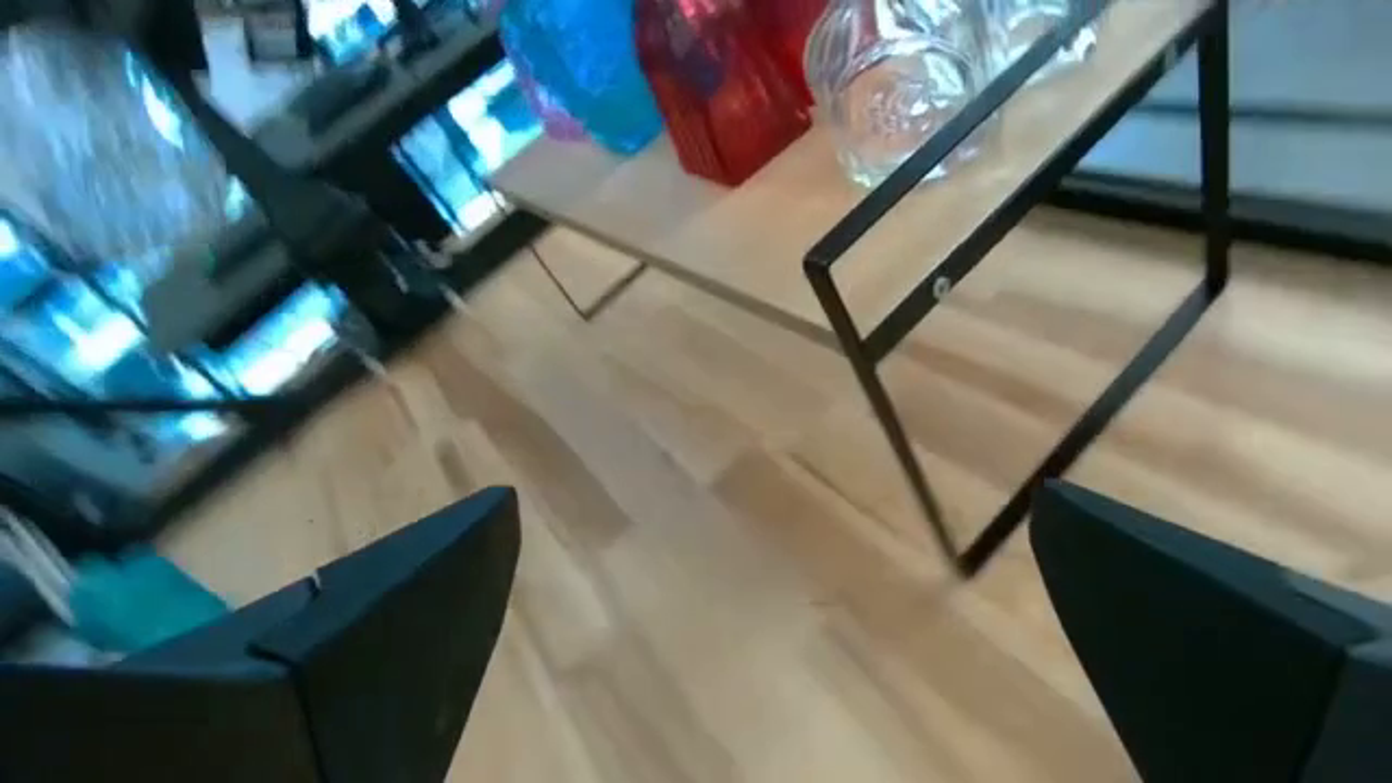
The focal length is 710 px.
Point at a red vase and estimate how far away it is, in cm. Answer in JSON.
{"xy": [731, 105], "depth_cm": 31.3}
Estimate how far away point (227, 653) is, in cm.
5.8
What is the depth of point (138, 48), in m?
0.351
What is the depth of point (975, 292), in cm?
42.7
